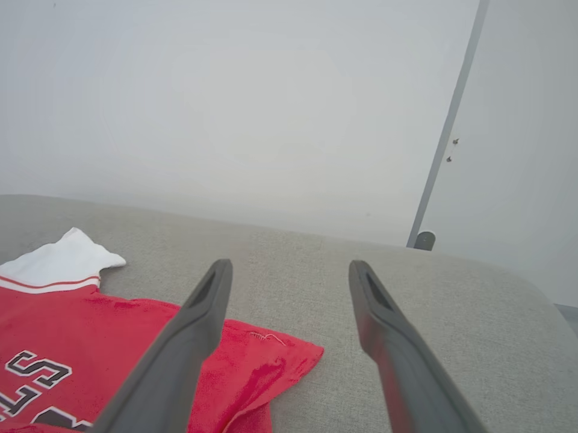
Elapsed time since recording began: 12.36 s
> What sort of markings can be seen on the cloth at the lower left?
It has dark characters outlined in white, printed on the red fabric.
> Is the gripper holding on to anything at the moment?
No, nothing is held
> Please report the distance between the lens and the garment at (82, 337). In centimetres, please.
About 30.0 cm
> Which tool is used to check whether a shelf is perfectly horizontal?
A spirit level
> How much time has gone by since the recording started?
12.36 s
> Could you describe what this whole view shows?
A red and white piece of clothing lies on a plain grey surface, towards the left. Two dark gripper fingers reach in from the bottom, and a pale wall with a slanting grey strip stands behind.
